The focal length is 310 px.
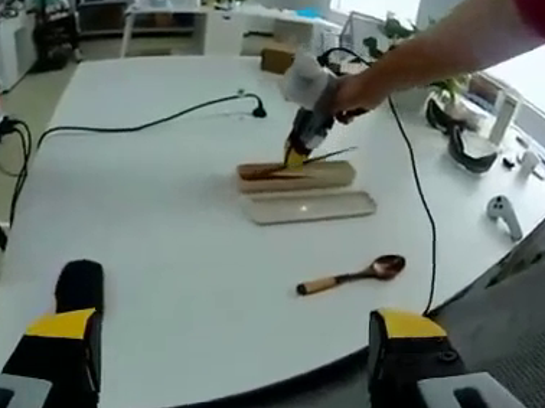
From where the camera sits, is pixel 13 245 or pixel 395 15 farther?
pixel 395 15

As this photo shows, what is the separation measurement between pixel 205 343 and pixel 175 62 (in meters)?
1.028

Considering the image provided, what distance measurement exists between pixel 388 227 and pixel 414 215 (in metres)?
0.084

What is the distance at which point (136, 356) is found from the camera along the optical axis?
282 millimetres

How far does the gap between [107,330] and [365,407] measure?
31.2 centimetres

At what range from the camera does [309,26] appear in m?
3.124

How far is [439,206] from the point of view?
604 mm

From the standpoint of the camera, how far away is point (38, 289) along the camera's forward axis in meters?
0.299

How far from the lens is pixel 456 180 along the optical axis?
71.3 cm

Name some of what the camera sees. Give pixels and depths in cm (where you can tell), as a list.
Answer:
- wooden spoon (351, 276): 41.9 cm
- white table (157, 244): 40.5 cm
- black cable (142, 126)
- wooden case (294, 176): 56.0 cm

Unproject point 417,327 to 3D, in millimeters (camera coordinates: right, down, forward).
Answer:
(53, 46, 96)

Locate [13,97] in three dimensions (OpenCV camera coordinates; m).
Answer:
(-2.841, -1.109, 2.297)

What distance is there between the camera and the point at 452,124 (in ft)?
3.260

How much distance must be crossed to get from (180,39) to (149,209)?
4606mm

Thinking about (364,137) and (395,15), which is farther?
(395,15)

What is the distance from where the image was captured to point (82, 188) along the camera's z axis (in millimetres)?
452

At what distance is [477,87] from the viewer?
172.1cm

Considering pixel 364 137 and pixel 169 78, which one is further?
pixel 169 78
